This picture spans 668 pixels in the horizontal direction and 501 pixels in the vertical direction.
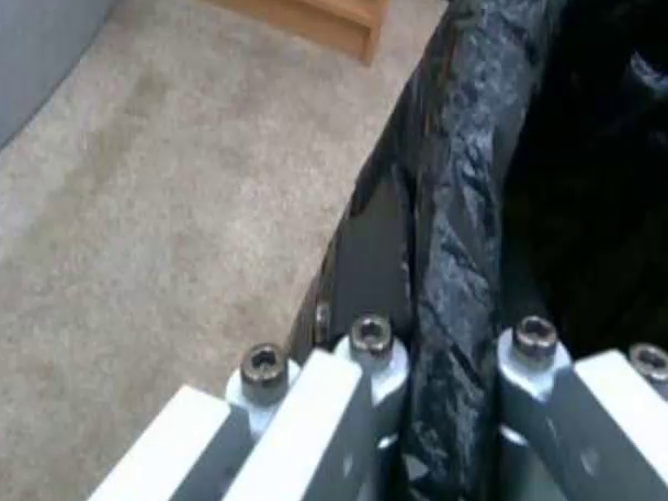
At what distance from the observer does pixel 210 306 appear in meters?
0.579

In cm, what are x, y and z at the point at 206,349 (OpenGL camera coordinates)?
(-12.6, -7.3, -54.9)

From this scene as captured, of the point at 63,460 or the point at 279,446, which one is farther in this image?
the point at 63,460

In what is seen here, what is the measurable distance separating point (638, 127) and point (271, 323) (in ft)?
1.444

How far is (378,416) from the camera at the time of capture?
8.9cm

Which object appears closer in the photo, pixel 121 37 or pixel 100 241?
pixel 100 241

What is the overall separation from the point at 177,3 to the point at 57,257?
454 millimetres

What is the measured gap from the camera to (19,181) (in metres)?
0.614

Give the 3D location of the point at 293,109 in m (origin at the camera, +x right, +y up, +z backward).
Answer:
(-0.060, 0.161, -0.806)

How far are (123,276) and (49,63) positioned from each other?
260mm

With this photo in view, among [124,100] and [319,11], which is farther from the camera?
[319,11]

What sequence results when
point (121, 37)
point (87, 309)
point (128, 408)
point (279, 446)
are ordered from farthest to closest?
point (121, 37) > point (87, 309) > point (128, 408) > point (279, 446)

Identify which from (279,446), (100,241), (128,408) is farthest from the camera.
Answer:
(100,241)

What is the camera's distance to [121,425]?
48.8 centimetres

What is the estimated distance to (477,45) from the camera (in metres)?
0.108

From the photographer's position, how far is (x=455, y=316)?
9.1 centimetres

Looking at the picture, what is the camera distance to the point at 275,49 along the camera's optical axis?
884 mm

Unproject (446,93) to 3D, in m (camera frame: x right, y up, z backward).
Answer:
(0.023, 0.024, -0.107)

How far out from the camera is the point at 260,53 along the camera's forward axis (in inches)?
34.26

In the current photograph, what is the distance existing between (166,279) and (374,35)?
1.619ft

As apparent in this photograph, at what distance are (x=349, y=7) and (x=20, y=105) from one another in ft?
1.624

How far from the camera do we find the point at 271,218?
671mm

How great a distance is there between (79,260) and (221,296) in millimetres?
147
